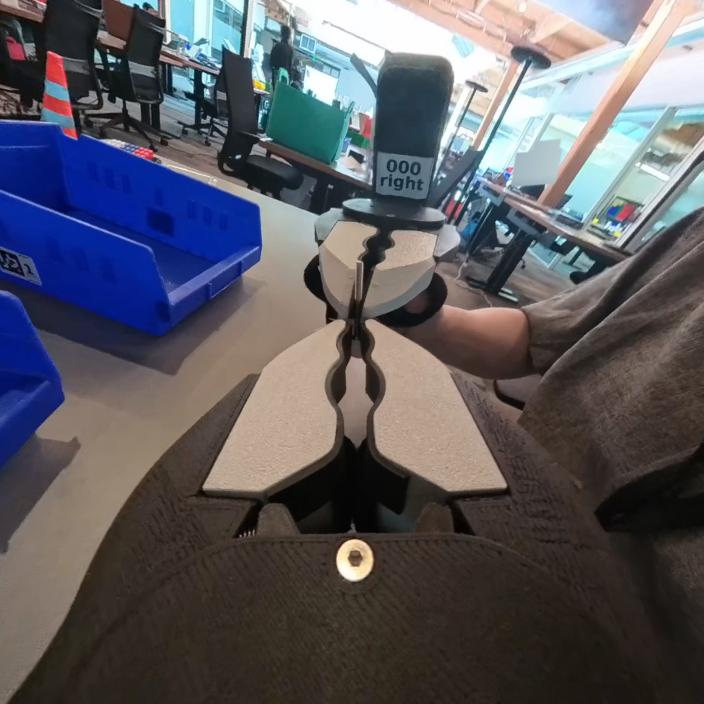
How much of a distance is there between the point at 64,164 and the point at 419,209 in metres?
0.503

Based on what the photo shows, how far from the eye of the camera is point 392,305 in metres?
0.137

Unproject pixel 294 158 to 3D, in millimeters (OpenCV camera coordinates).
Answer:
(-314, -1066, 1674)

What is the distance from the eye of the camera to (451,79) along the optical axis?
0.562 feet

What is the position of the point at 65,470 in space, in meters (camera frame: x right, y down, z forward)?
(-0.186, 0.076, 0.207)

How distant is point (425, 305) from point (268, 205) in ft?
2.302

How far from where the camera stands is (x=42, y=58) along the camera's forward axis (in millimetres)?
1987

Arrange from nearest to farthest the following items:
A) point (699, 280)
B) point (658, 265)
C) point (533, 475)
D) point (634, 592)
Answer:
point (533, 475), point (634, 592), point (699, 280), point (658, 265)

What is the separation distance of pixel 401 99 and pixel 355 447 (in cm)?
26.4

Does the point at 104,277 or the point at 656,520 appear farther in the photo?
the point at 104,277

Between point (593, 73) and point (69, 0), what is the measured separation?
6.198 m

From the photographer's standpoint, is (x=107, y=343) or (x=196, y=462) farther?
(x=107, y=343)

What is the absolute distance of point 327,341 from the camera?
0.363 ft

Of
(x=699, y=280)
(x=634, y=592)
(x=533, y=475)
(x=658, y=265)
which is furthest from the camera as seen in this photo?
(x=658, y=265)

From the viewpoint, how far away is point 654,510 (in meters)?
0.194

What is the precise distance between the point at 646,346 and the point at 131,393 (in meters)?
0.424

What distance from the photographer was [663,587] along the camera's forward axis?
0.180m

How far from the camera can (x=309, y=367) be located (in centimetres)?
9.8

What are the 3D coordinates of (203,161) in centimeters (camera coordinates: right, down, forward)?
(-163.0, -211.1, 340.2)

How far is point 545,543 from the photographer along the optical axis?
5.5 cm

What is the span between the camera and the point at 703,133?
3.523 metres

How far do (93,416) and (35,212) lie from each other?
16.9 cm

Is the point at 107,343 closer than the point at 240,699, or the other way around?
the point at 240,699
